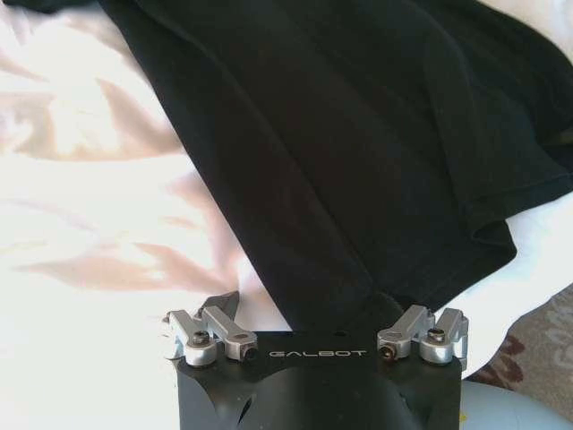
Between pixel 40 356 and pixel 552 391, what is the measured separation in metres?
1.011

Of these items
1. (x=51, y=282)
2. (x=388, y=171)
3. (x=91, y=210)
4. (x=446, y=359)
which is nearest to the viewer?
(x=446, y=359)

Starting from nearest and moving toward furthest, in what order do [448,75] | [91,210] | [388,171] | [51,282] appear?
1. [51,282]
2. [91,210]
3. [388,171]
4. [448,75]

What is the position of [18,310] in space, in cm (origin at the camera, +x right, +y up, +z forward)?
(-15.0, -5.0, 19.4)

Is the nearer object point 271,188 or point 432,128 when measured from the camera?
point 271,188

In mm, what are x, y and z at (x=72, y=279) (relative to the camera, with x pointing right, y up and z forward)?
(-126, -35, 206)

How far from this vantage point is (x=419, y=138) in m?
0.269

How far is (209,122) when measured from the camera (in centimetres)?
26.4

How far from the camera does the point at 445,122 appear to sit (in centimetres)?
27.0

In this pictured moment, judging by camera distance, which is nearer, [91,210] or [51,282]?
[51,282]

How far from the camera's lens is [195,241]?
22.6 centimetres

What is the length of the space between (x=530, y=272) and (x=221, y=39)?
0.318m

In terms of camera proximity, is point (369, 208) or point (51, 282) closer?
point (51, 282)

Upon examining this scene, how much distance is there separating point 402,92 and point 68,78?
0.931 feet

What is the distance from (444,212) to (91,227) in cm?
23.7

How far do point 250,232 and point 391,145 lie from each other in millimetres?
127

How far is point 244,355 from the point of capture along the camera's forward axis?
13.0 centimetres

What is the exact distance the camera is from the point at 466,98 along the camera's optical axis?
277mm

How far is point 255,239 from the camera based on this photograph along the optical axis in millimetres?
226

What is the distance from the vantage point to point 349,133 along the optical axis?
0.269 meters

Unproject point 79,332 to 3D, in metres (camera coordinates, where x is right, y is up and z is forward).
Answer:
(-0.115, -0.062, 0.193)

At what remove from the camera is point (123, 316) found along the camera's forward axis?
0.657ft

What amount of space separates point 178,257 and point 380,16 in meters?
0.289
